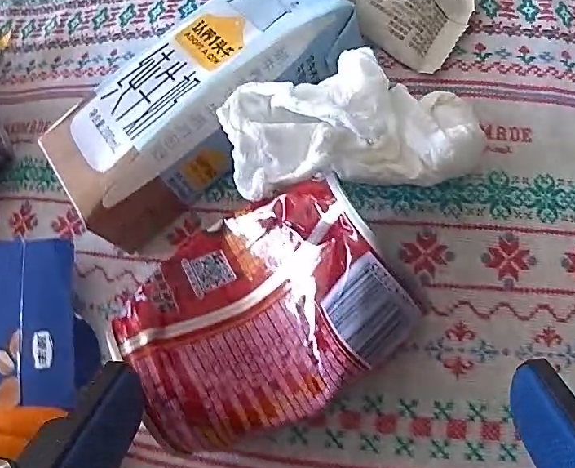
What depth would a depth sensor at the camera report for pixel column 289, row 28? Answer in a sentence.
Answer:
Along the camera's viewing axis, pixel column 289, row 28 is 6.3 inches out.
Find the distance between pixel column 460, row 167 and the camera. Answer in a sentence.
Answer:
The camera's distance to pixel column 460, row 167 comes out to 5.9 inches.
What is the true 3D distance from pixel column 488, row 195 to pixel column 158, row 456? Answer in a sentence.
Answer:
Pixel column 488, row 195 and pixel column 158, row 456 are 5.7 inches apart.
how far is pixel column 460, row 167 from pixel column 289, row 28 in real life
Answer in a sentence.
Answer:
Pixel column 289, row 28 and pixel column 460, row 167 are 2.9 inches apart.
